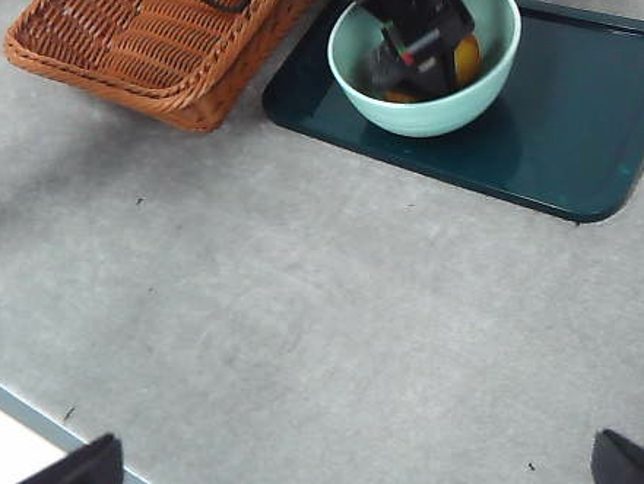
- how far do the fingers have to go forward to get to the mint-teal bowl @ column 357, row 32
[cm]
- 36.5 centimetres
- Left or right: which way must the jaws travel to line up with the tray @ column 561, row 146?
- Right
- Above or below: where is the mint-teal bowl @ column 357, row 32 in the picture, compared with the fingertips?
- Above
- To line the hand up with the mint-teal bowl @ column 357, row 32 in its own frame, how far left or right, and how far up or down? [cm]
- 0.1 centimetres left; 7.6 centimetres up
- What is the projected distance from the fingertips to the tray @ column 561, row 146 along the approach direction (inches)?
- 12.6 inches
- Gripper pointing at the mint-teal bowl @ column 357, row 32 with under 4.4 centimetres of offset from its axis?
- No
